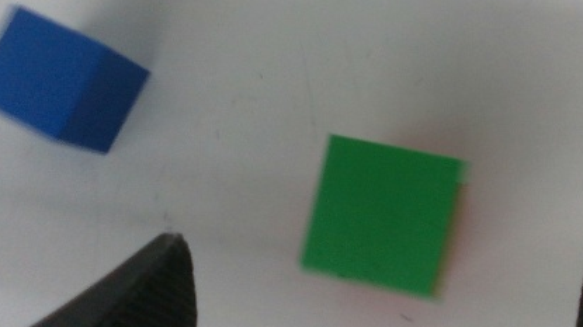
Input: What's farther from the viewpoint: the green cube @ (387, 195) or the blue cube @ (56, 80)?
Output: the blue cube
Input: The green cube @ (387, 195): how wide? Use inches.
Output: 1.8 inches
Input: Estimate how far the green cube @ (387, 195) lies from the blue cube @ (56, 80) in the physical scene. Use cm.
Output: 17.0 centimetres
